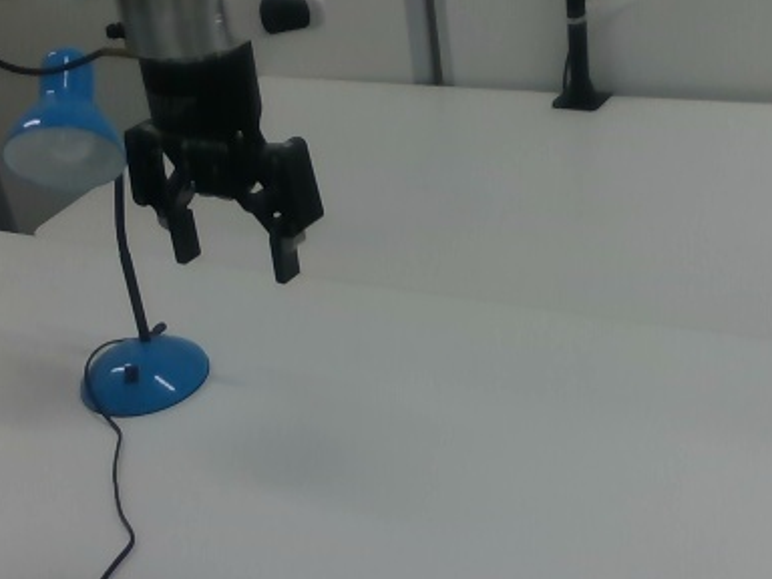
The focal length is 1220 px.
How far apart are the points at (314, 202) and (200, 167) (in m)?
0.085
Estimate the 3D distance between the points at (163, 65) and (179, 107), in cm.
4.0
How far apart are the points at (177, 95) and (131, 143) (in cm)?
9.3
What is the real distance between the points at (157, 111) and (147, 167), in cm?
7.9
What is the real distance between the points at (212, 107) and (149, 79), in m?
0.045
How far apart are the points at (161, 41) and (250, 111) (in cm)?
7.7
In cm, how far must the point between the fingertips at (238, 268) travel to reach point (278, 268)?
5.0
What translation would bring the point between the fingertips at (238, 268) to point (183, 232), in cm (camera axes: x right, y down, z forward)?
-4.1, -2.7, 0.8
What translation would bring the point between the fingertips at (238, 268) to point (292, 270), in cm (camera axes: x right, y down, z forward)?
4.3, 0.4, -3.7
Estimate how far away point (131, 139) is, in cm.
86.3
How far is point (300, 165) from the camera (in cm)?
81.8
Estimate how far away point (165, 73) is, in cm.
78.4
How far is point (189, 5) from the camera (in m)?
0.753
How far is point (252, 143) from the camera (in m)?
0.822
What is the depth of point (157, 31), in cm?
76.2
